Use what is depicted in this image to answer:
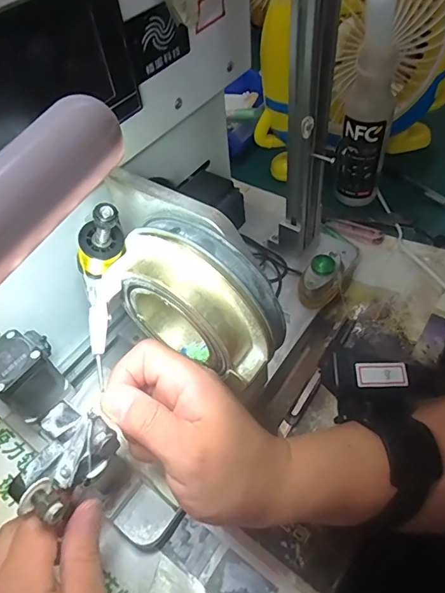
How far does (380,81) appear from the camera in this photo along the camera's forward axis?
0.415 meters

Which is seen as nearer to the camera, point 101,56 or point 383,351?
point 101,56

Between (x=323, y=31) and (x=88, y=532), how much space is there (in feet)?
1.179

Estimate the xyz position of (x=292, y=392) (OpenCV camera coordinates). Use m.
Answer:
(0.065, 0.088, 0.401)

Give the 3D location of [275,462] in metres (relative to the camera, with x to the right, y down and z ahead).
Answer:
(0.030, 0.092, 0.246)

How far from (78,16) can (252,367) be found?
0.733ft

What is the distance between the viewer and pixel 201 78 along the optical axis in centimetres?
34.3

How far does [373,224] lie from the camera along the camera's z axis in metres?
0.505

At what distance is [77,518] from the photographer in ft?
0.857

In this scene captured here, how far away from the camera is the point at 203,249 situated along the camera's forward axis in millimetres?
239

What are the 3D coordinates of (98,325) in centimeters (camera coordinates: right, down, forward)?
(-7.4, 1.7, 26.2)

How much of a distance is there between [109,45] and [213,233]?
13.2cm

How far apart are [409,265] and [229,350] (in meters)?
0.292

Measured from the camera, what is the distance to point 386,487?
26.2cm

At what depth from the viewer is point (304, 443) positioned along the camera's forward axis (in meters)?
0.269

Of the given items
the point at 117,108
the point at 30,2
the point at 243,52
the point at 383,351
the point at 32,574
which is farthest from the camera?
the point at 383,351

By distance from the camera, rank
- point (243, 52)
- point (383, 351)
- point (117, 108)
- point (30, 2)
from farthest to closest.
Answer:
point (383, 351), point (243, 52), point (117, 108), point (30, 2)

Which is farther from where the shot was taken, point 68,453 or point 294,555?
point 294,555

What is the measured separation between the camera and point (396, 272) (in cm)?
46.3

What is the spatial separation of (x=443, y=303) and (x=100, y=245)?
0.340 meters

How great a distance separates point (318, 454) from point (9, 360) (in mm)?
225

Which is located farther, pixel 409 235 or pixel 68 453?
pixel 409 235

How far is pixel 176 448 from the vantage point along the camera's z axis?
0.232m
